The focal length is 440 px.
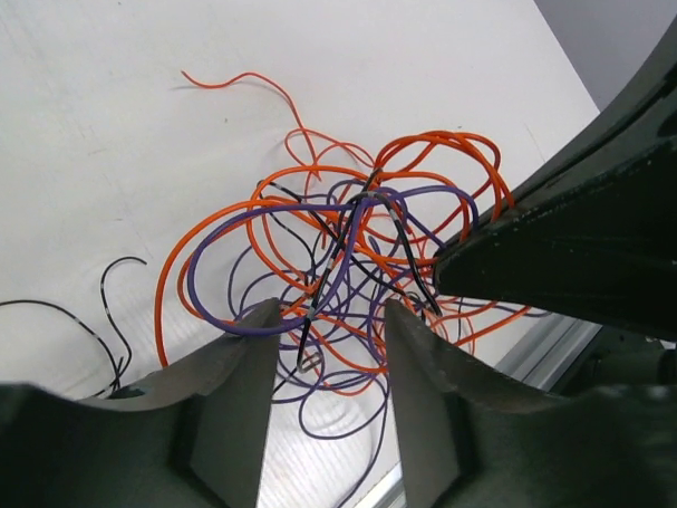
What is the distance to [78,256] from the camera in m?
0.24

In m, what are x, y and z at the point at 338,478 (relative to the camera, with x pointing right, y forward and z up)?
(-0.001, 0.269, -0.140)

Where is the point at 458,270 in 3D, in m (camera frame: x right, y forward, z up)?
(0.038, 0.141, -0.006)

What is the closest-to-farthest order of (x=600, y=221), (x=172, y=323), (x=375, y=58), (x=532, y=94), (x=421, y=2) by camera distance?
(x=600, y=221) < (x=172, y=323) < (x=375, y=58) < (x=421, y=2) < (x=532, y=94)

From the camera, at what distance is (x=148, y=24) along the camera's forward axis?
0.29 metres

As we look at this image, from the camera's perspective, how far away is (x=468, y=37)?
0.44m

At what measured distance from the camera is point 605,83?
0.56 m

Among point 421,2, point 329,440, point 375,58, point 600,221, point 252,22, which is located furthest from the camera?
point 421,2

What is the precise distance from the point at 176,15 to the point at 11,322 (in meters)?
0.23

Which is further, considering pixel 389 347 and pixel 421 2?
pixel 421 2

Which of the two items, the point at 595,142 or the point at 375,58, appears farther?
the point at 375,58

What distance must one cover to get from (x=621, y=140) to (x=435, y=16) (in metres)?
0.38

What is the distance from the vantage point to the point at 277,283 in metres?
0.28

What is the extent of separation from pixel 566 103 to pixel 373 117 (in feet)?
0.86

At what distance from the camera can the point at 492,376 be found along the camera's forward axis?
83 millimetres

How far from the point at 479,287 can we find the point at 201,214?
190mm

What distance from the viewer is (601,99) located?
561 mm

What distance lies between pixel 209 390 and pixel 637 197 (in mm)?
110

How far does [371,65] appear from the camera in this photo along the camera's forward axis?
1.221 ft

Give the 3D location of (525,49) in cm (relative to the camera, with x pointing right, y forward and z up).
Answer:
(20.2, 48.1, 22.2)

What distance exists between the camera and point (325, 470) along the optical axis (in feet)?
0.88

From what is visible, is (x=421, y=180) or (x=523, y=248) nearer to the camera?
(x=523, y=248)

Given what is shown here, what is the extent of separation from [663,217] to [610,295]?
2.7 centimetres
